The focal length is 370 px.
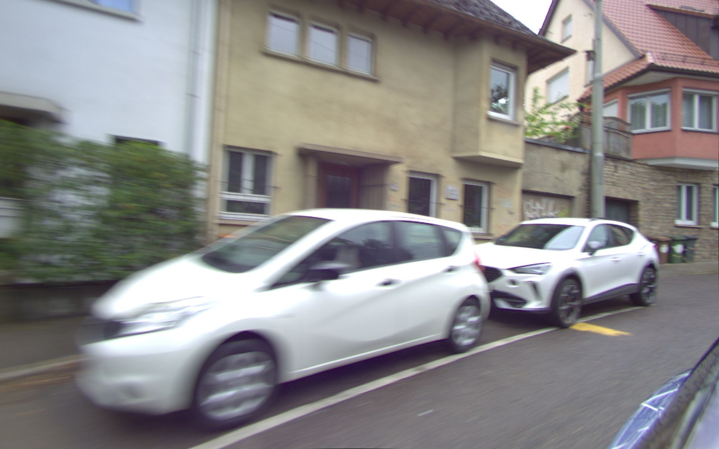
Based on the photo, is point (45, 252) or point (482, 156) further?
point (482, 156)

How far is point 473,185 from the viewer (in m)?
11.4

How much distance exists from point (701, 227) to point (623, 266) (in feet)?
36.5

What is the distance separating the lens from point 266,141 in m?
7.46

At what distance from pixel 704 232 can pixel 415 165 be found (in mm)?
12266

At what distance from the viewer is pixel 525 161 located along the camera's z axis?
9.70m

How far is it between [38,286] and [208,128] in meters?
3.62

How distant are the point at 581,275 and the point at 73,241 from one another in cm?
672

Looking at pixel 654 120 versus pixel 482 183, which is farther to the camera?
pixel 654 120

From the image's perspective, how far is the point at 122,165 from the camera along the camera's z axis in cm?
511

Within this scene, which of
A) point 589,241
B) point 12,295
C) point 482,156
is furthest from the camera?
point 482,156

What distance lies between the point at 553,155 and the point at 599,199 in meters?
2.13

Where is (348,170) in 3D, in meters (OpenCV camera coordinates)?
(-0.13, -1.10, 8.59)

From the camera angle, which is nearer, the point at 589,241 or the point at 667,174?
the point at 589,241

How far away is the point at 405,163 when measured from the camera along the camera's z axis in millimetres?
8722

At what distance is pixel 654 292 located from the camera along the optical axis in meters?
7.76

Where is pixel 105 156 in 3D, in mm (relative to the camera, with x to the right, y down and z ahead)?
(-3183, -777, 4746)

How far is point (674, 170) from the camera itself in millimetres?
13374

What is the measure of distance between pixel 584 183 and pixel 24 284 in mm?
13688

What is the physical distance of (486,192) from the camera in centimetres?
997

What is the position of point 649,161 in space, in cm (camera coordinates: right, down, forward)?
(1051, -200, 1326)

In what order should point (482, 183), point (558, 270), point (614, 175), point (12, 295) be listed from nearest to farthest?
point (12, 295) → point (558, 270) → point (482, 183) → point (614, 175)

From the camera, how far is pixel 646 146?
13265 millimetres
